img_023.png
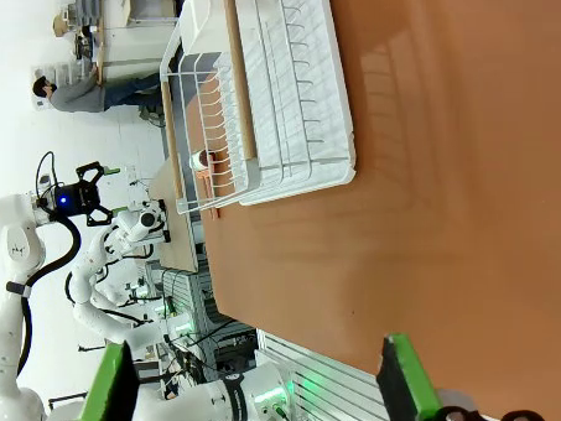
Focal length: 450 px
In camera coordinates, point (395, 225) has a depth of 501 millimeters.
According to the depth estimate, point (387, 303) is 530 millimeters from the camera.
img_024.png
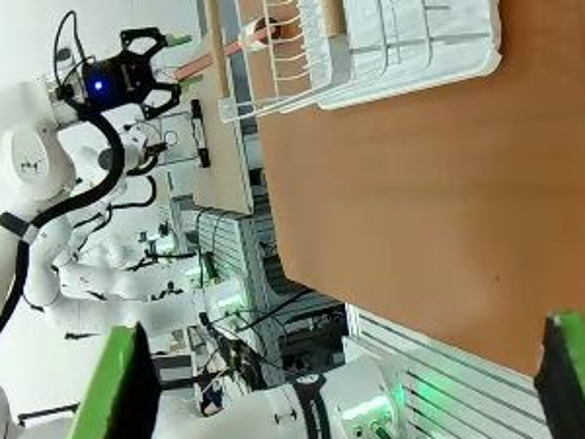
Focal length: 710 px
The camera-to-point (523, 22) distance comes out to 494 millimeters.
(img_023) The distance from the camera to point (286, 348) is 1027 millimeters.
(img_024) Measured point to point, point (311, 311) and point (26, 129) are 1376 millimeters apart.
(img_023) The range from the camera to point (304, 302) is 750 millimeters.
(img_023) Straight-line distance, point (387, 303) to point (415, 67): 279 millimeters.
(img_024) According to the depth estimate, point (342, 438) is 1051 millimeters from the camera.
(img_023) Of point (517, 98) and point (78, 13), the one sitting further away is point (78, 13).
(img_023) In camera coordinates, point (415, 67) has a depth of 434 millimeters.
